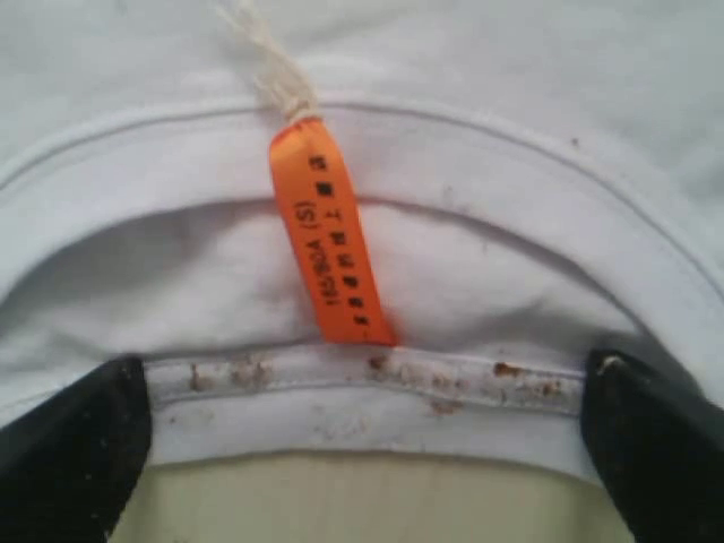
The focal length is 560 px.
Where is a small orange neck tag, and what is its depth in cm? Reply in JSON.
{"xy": [312, 187], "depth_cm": 10.8}
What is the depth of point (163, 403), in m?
0.123
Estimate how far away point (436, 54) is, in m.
0.113
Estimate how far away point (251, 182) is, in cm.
11.2
